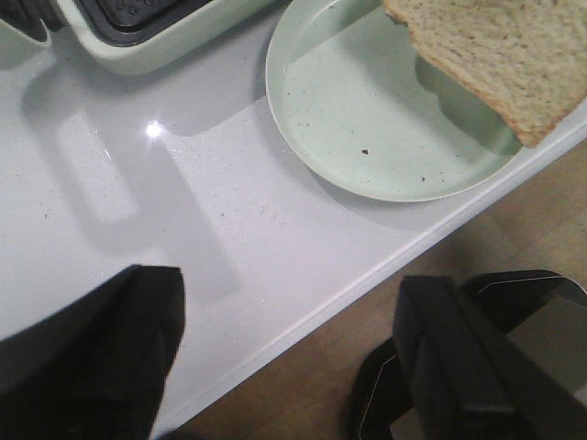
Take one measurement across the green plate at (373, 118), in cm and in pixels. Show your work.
Actual span ~ 17.1 cm
Edge pixels: (280, 22), (457, 192)
Span in pixels = sqrt((457 - 280)**2 + (192 - 22)**2) = 245 px
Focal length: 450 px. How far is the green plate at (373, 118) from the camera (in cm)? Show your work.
Distance from the camera = focal length * actual span / span in pixels = 450 * 17.1 / 245 = 31.4 cm
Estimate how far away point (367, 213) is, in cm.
30.3
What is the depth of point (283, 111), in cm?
32.0
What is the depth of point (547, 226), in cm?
104.4
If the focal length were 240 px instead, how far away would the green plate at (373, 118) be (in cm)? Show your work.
Distance from the camera = focal length * actual span / span in pixels = 240 * 17.1 / 245 = 16.8 cm
